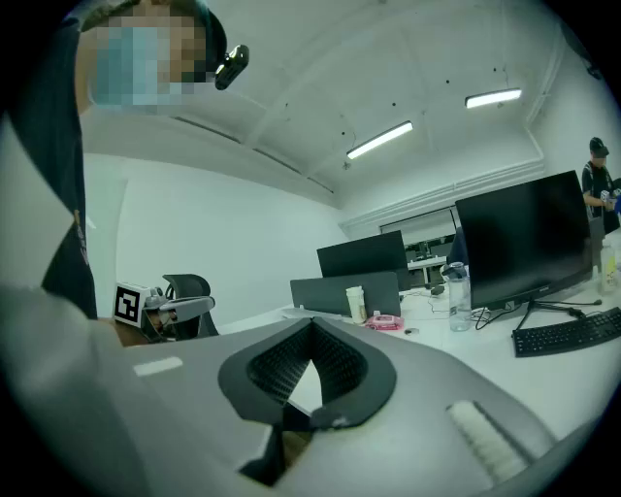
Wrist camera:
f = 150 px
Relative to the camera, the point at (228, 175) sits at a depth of 2.0 meters.
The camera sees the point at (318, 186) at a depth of 3.8 meters.
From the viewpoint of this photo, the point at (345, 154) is 3.0 meters away.
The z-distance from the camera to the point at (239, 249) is 1.8 meters.
